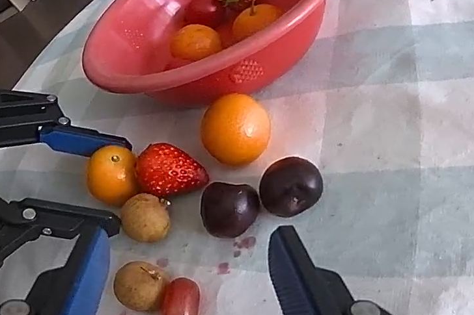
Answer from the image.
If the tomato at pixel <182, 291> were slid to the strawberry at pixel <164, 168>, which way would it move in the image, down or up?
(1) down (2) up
(2) up
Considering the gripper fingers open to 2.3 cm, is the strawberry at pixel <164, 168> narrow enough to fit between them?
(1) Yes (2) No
(2) No
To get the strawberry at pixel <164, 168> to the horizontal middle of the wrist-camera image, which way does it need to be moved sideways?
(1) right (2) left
(1) right
